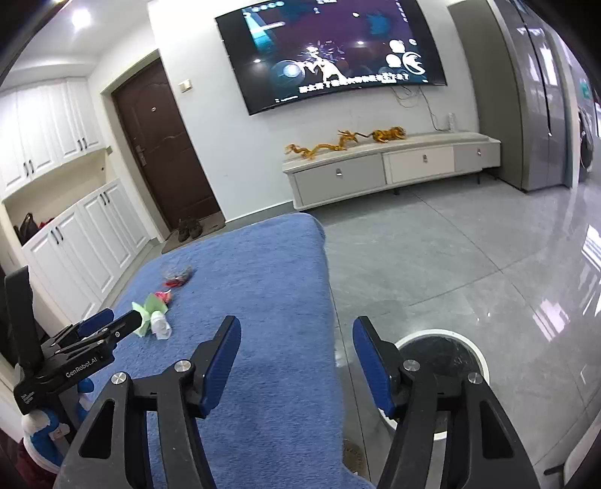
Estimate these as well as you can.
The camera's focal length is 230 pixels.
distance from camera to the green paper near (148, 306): 40 centimeters
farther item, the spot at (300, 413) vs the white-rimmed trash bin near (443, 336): the white-rimmed trash bin near (443, 336)
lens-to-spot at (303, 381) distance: 24 centimeters
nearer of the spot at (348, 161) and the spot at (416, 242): the spot at (416, 242)
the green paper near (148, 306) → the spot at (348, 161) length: 132 centimeters
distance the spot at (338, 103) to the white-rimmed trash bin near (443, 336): 156 centimeters
